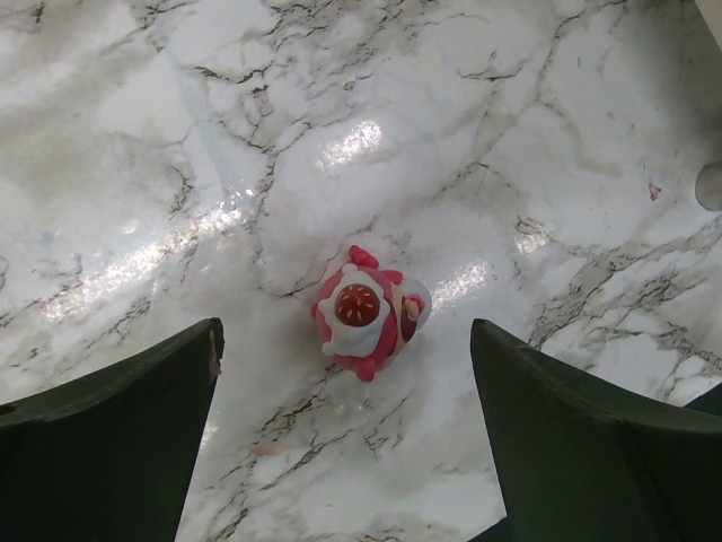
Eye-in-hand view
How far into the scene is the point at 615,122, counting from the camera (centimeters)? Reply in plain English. Measured from the camera, the point at 615,122 is 20.8 centimeters away.
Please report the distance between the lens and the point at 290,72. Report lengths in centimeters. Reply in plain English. Measured from the camera, the point at 290,72 is 18.3 centimeters away.
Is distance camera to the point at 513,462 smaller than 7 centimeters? No
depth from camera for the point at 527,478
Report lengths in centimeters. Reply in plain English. In this image, the depth of the point at 527,478 is roughly 10.1 centimeters.
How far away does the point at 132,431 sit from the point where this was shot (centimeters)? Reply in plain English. The distance from the camera to the point at 132,431 is 9.3 centimeters.
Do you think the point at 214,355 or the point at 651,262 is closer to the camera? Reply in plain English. Out of the point at 214,355 and the point at 651,262, closest to the camera is the point at 214,355.
